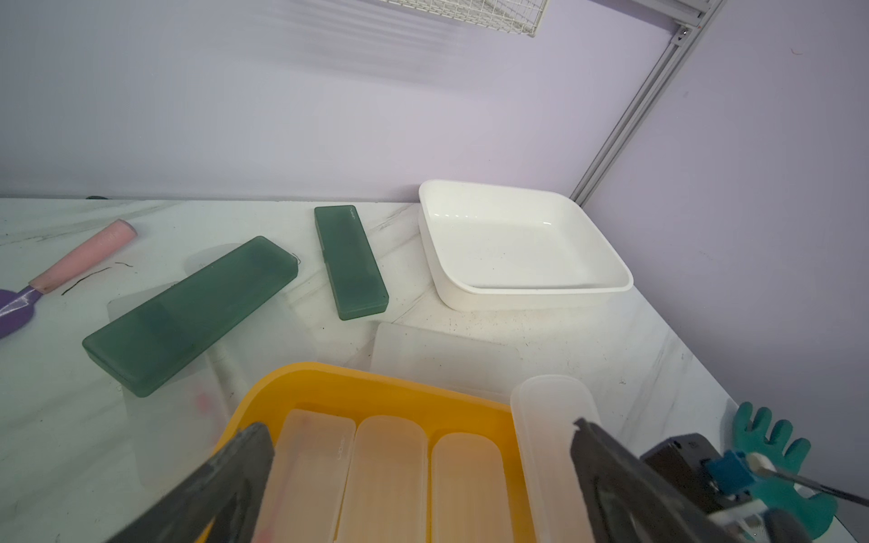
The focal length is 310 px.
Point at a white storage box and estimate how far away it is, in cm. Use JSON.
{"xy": [517, 250], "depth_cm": 59.9}
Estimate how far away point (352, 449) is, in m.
0.29
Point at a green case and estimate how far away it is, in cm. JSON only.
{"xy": [360, 292], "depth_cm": 41.6}
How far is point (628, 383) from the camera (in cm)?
46.2
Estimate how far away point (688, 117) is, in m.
0.59
